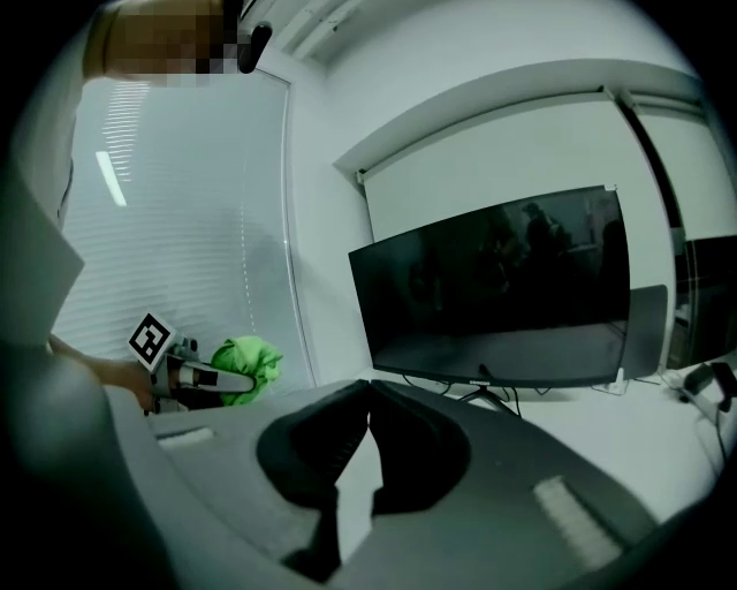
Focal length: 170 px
- What's the range from the camera to the spot at (337, 205)?
- 77.4 centimeters
- Between the spot at (529, 337) and the spot at (297, 303), what's the distance?
- 65.3 centimeters
- Depth to the spot at (408, 257), please.
- 38.0 centimeters
- Find the distance between the spot at (271, 241) and the camera.
- 55.6 centimeters
- Which sits further from the lens, the spot at (529, 337) or the spot at (297, 303)?
- the spot at (297, 303)
- what is distance of the spot at (218, 216) to the camera
- 42.5 centimeters
- How far away does the spot at (418, 339) sit from the point where this was shot?
- 41.0 centimeters
- Length of the straight line joining the spot at (218, 216) and the spot at (418, 339)?
- 70.6 centimeters
